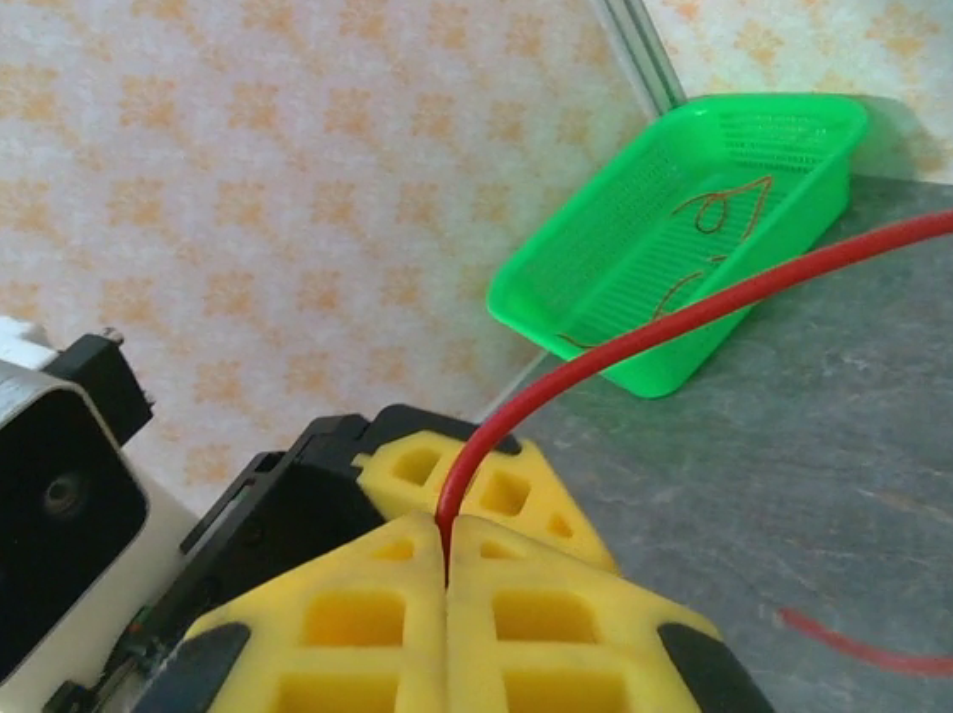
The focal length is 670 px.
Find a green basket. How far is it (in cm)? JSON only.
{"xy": [729, 185], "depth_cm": 79.0}
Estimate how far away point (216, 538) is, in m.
0.154
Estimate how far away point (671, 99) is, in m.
0.825
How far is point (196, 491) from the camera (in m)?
0.709
